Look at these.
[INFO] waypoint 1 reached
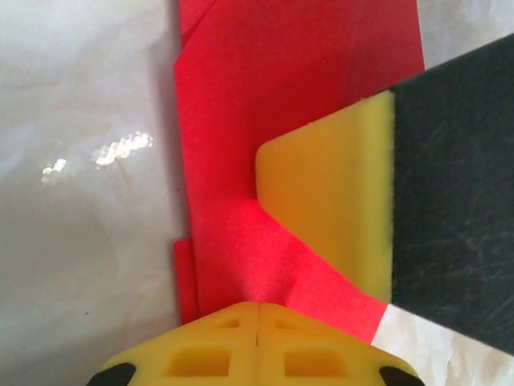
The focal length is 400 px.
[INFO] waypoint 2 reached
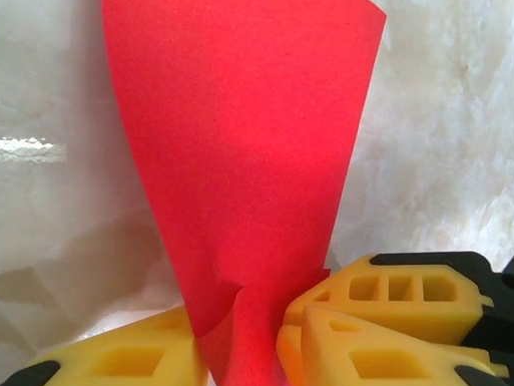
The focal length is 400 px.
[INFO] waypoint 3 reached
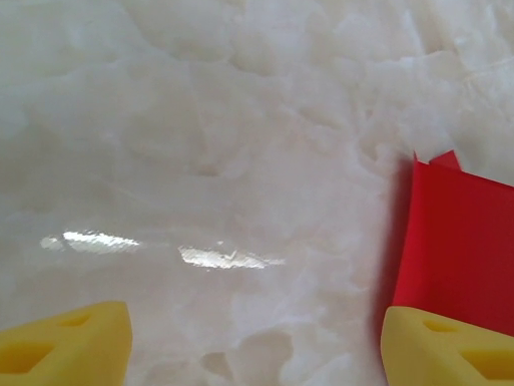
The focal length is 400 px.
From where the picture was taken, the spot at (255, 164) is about 15.6 cm away.
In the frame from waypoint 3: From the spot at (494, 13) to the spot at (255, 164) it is 21.5 cm.
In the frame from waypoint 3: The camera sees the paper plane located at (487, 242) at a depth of 20.4 cm.
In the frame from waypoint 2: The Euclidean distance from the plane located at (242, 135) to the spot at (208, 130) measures 1.2 cm.
